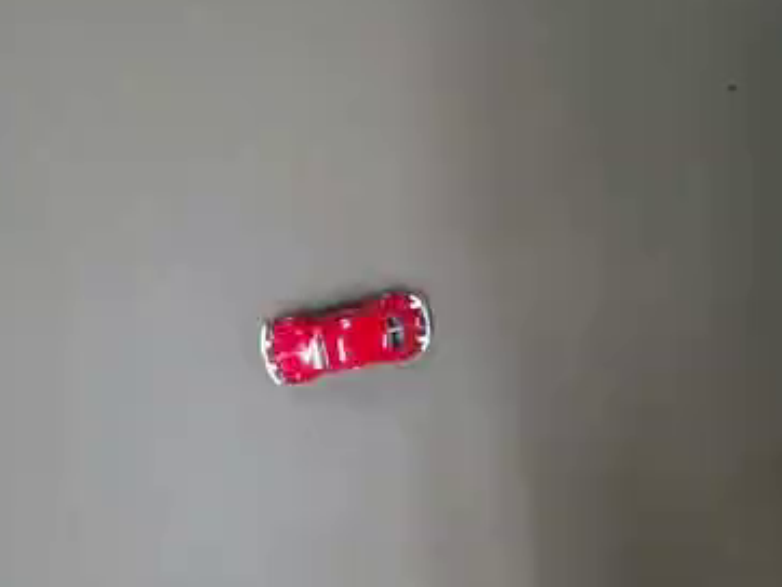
To grasp the car, what opening width is needed?
a: 82 mm b: 47 mm
b
Please tell me how long the car is.
a: 171 mm b: 121 mm c: 86 mm
b
